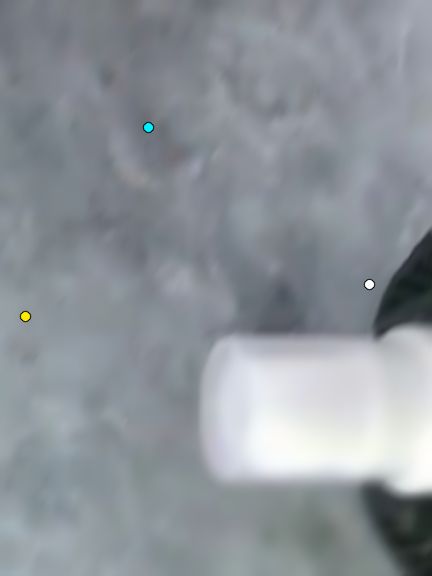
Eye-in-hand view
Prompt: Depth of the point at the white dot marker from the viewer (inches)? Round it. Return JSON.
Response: {"answer_in": 7}

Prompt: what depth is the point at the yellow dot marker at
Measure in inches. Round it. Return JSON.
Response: {"answer_in": 7}

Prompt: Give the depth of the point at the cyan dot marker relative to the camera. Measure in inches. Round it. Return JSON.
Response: {"answer_in": 7}

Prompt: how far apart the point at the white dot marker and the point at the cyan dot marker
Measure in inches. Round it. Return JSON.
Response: {"answer_in": 2}

